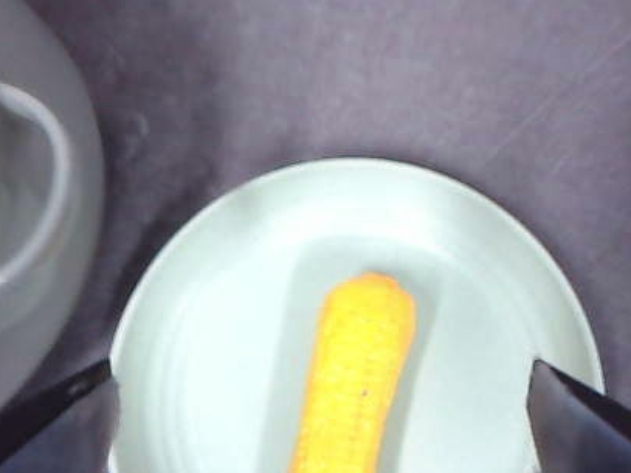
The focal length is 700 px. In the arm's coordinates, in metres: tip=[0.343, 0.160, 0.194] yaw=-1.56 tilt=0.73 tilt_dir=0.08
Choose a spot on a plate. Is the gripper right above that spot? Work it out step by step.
Plate: pixel (205, 340)
Going straight down, the gripper lands at: (341, 438)
Error right in the picture ≈ -0.062 m
Error up in the picture ≈ 0.045 m
Picture right, in the arm's axes = (cos(yaw), sin(yaw)) = (cos(-1.56), sin(-1.56)) = (0.011, -1.000)
Picture up, in the arm's axes = (-sin(yaw), cos(yaw)) = (1.000, 0.011)
Move = error right × picture right + error up × picture up = -0.062 × (0.011, -1.000) + 0.045 × (1.000, 0.011) = (0.044, 0.062) m
Goal = tip + move = (0.343, 0.160) + (0.044, 0.062) = (0.387, 0.222) m
Distance to move = √(0.044² + 0.062²) = 0.076 m
Lined up (within 0.02 m)? 0.076 ≥ 0.02, so no
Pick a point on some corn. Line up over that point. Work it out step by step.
Corn: pixel (343, 448)
Going straight down, the gripper lands at: (341, 438)
Error right in the picture ≈ 0.001 m
Error up in the picture ≈ -0.004 m
Picture right, in the arm's axes = (cos(yaw), sin(yaw)) = (cos(-1.56), sin(-1.56)) = (0.011, -1.000)
Picture up, in the arm's axes = (-sin(yaw), cos(yaw)) = (1.000, 0.011)
Move = error right × picture right + error up × picture up = 0.001 × (0.011, -1.000) + (-0.004) × (1.000, 0.011) = (-0.004, -0.001) m
Goal = tip + move = (0.343, 0.160) + (-0.004, -0.001) = (0.339, 0.159) m
Distance to move = √((-0.004)² + (-0.001)²) = 0.004 m
Lined up before moving (within 0.02 m)? 0.004 < 0.02, so yes
